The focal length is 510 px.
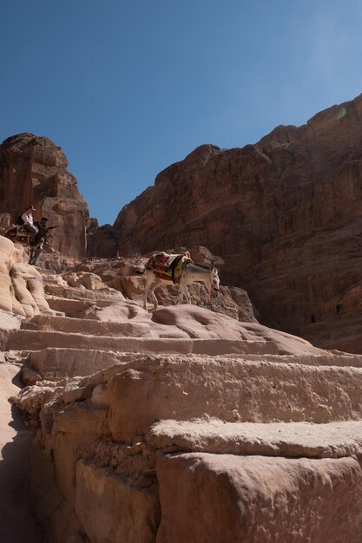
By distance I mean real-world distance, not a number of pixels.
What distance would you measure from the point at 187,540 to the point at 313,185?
41.3 meters

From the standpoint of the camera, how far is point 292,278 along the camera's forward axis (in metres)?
33.6

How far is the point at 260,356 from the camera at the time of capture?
4.42 m

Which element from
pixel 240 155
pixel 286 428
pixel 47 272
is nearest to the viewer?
pixel 286 428

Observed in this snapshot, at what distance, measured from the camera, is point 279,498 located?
1908mm

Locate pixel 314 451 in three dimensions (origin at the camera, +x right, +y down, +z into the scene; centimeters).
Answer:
(59, 79, 225)

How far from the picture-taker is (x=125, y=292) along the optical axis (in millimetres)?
21859

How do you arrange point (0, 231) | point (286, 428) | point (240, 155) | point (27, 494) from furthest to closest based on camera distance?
point (240, 155), point (0, 231), point (27, 494), point (286, 428)

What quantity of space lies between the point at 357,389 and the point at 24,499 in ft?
7.49

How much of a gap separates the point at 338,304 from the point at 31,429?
2745 cm

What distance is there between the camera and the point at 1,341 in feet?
18.1

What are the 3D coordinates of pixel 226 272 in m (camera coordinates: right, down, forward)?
(3.53, 0.10, 39.91)

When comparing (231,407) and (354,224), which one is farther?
(354,224)

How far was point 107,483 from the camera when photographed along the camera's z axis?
94.5 inches

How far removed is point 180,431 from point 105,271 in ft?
75.0

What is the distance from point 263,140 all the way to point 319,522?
5770cm

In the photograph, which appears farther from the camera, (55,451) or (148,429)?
(55,451)

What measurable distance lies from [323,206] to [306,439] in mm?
37730

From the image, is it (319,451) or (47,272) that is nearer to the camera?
(319,451)

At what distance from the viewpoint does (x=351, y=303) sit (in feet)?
92.8

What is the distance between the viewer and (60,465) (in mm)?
3129

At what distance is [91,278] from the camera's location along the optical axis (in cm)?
1967

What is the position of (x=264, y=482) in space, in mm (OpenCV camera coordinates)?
(309, 783, 1891)
